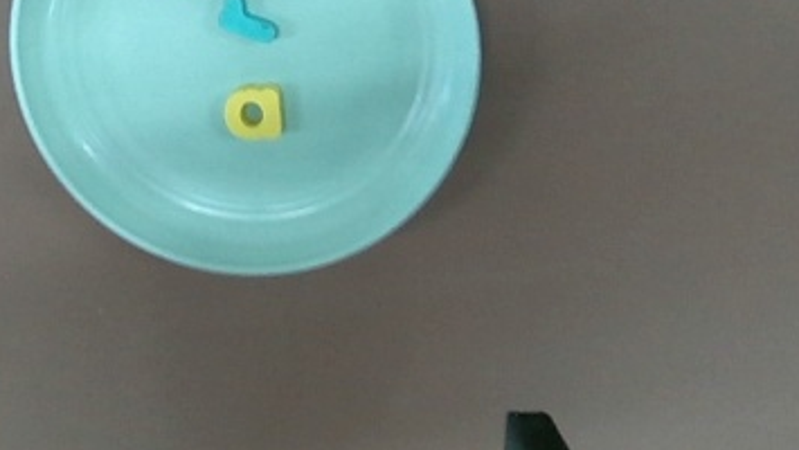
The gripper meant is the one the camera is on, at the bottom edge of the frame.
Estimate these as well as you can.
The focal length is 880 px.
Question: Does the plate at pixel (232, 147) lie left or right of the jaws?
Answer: left

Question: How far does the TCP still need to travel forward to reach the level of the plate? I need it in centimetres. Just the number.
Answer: 23.2

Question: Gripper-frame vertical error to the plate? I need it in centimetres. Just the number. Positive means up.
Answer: +2.2

